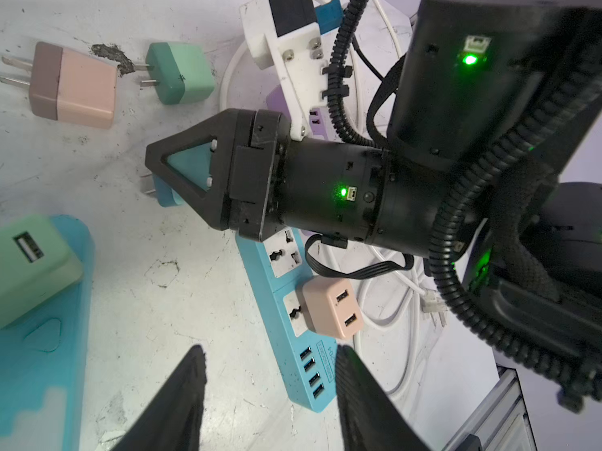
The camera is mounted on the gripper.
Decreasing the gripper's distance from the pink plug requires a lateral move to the right.
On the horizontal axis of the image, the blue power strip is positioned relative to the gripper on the right.
